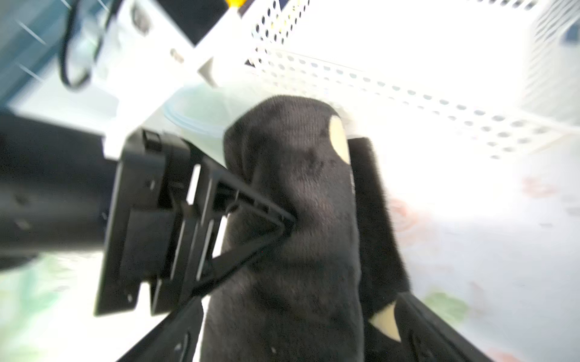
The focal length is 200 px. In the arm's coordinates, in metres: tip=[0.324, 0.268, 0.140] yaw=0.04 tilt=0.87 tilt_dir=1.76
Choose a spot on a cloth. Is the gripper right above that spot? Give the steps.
Cloth: at (298, 194)
Spot straight below the gripper: (302, 295)
Gap right in the image ≈ -0.002 m
Gap up in the image ≈ 0.061 m
Image right, in the arm's axes = (cos(yaw), sin(yaw)) = (cos(0.04), sin(0.04)) = (0.999, 0.040)
Image up, in the arm's axes = (-sin(yaw), cos(yaw)) = (-0.040, 0.999)
Move = gap right × image right + gap up × image up = -0.002 × (0.999, 0.040) + 0.061 × (-0.040, 0.999) = (-0.004, 0.061) m
Goal = tip + move = (0.324, 0.268) + (-0.004, 0.061) = (0.320, 0.329) m
Length of the move = √((-0.004)² + 0.061²) = 0.061 m
Lined up (within 0.02 m)? 0.061 ≥ 0.02, so no
